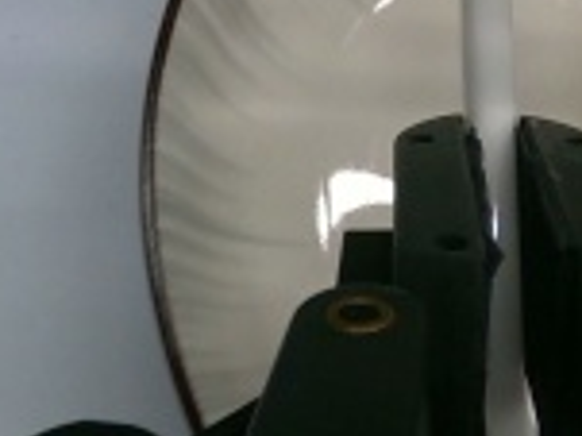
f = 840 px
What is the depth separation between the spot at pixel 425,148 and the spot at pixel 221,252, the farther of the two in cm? 2.1 centimetres
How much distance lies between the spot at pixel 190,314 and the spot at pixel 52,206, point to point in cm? 4.1 centimetres
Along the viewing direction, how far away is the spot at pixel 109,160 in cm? 14.1 centimetres
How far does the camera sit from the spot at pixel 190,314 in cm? 10.7 centimetres
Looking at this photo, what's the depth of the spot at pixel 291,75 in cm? 13.7 centimetres
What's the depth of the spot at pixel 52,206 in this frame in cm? 13.7 centimetres
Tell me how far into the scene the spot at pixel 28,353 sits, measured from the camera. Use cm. 12.9 centimetres
